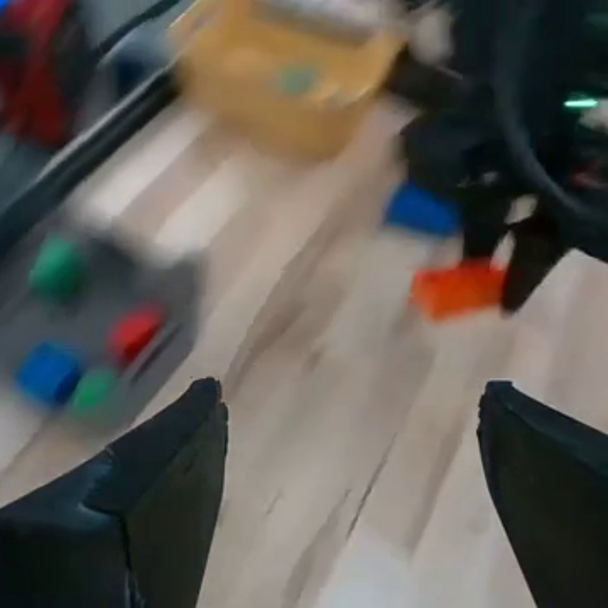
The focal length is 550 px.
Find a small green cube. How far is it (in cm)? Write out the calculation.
Position in the image: (58, 264)
Edge pixels: (45, 297), (72, 243)
Apparent span = sqrt((72 - 45)^2 + (297 - 243)^2) = 60 px
Actual span: about 4.8 cm
Distance = focal length * actual span / apparent span = 550 * 4.8 / 60 = 44.0 cm
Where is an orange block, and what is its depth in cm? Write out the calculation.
Position in the image: (460, 289)
Edge pixels: (454, 267), (463, 312)
Apparent span = sqrt((463 - 454)^2 + (312 - 267)^2) = 46 px
Actual span: about 3.1 cm
Distance = focal length * actual span / apparent span = 550 * 3.1 / 46 = 37.1 cm
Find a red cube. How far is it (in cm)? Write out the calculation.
Position in the image: (134, 331)
Edge pixels: (113, 356), (155, 306)
Apparent span = sqrt((155 - 113)^2 + (356 - 306)^2) = 65 px
Actual span: about 4.8 cm
Distance = focal length * actual span / apparent span = 550 * 4.8 / 65 = 40.6 cm
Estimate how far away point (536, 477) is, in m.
0.082
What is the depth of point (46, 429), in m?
0.390
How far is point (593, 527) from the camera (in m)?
0.069
